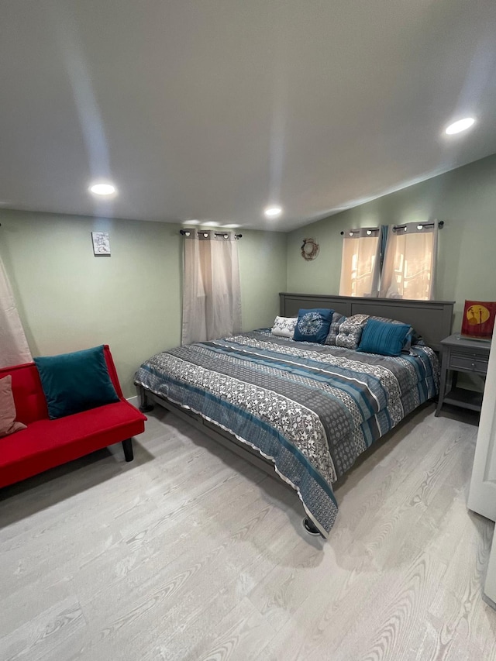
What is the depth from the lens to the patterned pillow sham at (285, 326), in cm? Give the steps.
Opposite edges: (272, 327), (294, 331)
Actual size across the view: about 29.9 cm
Size in pixels = sqrt((294 - 272)^2 + (331 - 327)^2) = 22 px
Focal length: about 290 px
Depth = focal length * actual size / size in pixels = 290 * 29.9 / 22 = 394.1 cm
